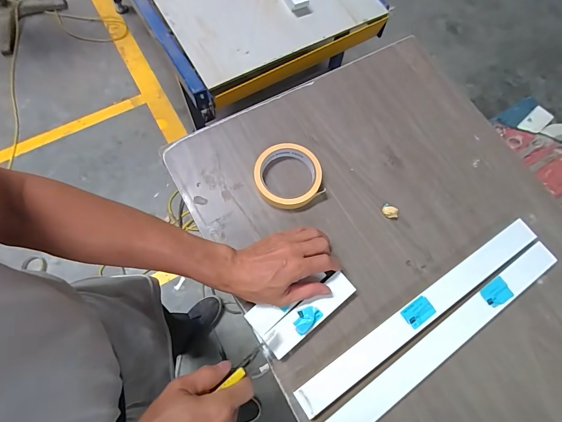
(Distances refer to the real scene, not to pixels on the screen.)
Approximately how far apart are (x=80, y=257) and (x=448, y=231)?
482 mm

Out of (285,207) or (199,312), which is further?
(199,312)

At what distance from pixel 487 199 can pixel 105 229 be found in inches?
20.67

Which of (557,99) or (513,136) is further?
(557,99)

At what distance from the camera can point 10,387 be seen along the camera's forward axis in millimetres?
213

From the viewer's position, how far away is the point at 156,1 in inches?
41.14

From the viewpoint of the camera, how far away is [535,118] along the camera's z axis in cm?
85.3

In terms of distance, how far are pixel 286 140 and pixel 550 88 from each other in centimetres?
193.1

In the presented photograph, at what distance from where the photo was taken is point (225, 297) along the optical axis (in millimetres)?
1288

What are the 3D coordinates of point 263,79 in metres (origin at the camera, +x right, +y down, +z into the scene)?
(-0.052, -0.385, 0.953)

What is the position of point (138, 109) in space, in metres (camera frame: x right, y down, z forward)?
(-0.695, -0.493, 1.578)

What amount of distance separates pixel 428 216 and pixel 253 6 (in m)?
0.866

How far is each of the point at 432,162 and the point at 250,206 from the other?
0.295 m

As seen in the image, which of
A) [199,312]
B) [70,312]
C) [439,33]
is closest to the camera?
[70,312]

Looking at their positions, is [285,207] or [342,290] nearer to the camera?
[342,290]

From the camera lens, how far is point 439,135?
52.8cm

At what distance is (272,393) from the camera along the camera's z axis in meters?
1.186

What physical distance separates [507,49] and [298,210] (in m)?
1.999

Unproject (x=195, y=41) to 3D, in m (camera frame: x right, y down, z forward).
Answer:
(-0.259, -0.510, 0.984)

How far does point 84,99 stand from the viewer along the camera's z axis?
1.647 metres

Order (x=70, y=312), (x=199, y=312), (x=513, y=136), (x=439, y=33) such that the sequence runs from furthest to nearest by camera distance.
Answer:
(x=439, y=33), (x=199, y=312), (x=513, y=136), (x=70, y=312)

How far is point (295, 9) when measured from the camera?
1.007m

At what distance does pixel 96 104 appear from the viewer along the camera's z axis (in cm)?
162.2
